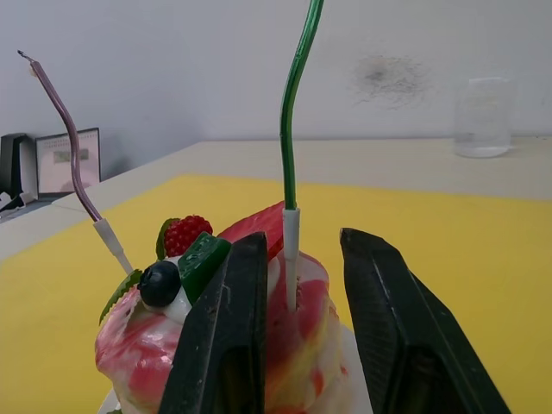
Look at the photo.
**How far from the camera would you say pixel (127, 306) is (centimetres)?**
11.5 cm, roughly.

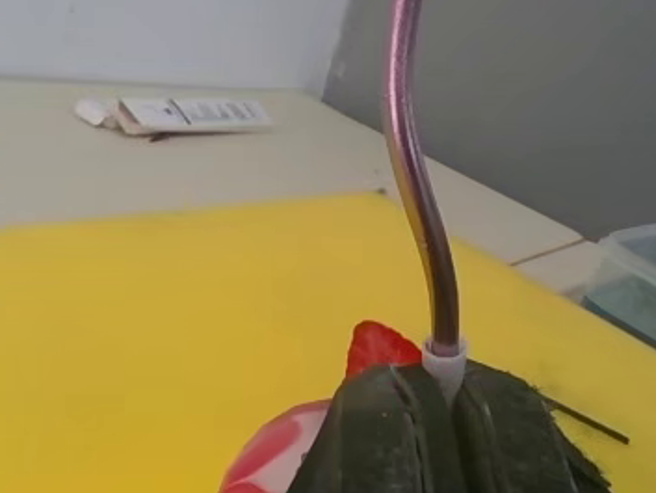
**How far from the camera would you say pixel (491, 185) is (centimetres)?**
83.4 cm, roughly.

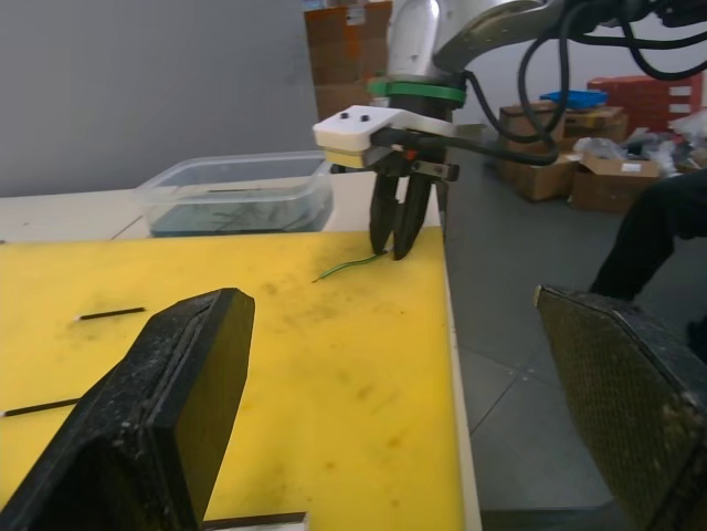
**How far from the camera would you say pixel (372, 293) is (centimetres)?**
31.7 cm, roughly.

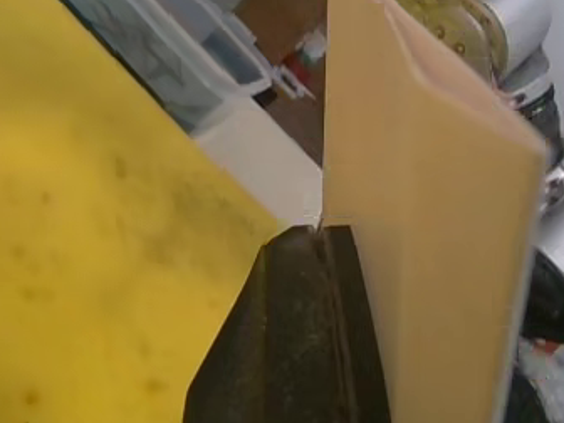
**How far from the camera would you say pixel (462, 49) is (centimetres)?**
31.3 cm, roughly.

